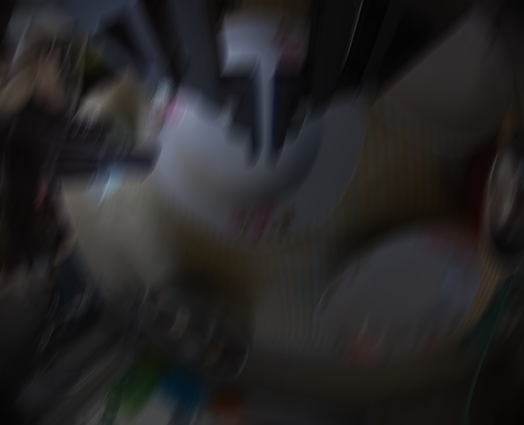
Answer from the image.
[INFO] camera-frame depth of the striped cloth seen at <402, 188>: 148 mm
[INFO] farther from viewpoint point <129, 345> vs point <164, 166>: Point <129, 345>
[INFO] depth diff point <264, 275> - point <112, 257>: -134 mm
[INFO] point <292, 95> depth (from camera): 67 mm
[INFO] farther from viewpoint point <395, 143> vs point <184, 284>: Point <184, 284>
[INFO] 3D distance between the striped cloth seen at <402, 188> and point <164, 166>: 229 mm
